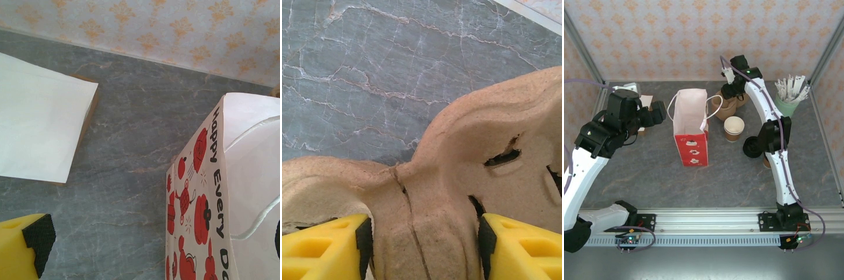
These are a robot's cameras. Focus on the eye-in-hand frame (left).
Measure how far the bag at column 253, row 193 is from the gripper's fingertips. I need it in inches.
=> About 11.9 inches.
